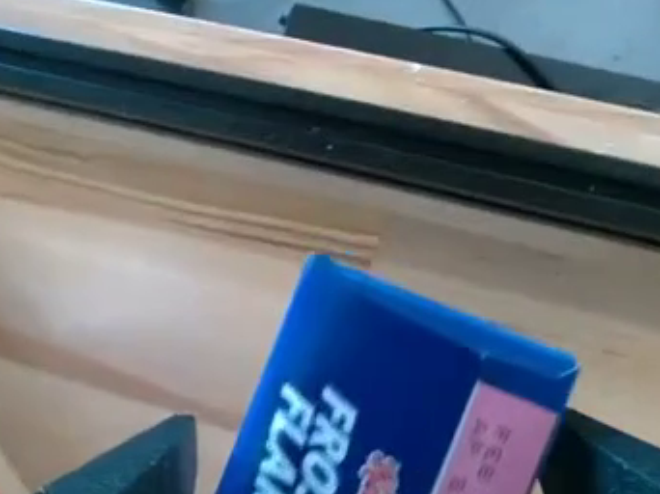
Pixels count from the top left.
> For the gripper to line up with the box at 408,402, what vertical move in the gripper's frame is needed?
1.4 centimetres up.
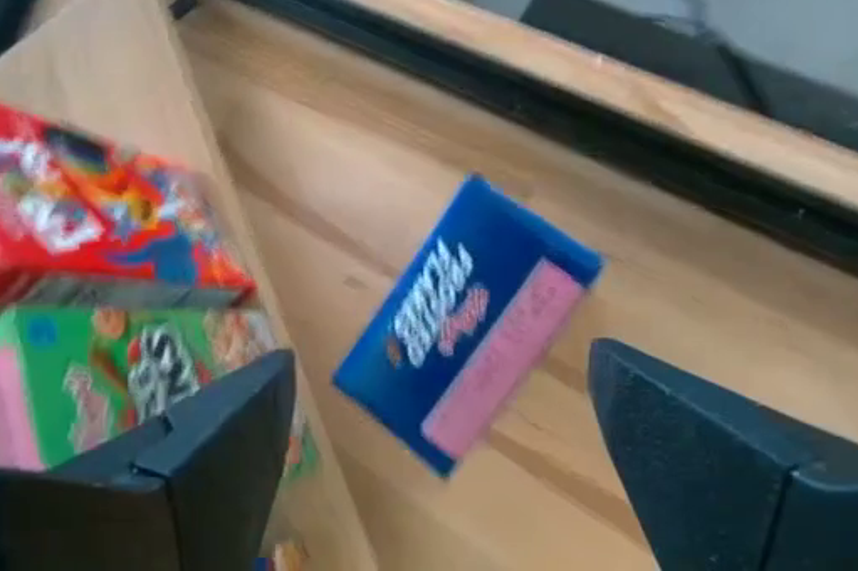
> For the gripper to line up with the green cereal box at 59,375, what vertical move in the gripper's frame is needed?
1.9 centimetres down.
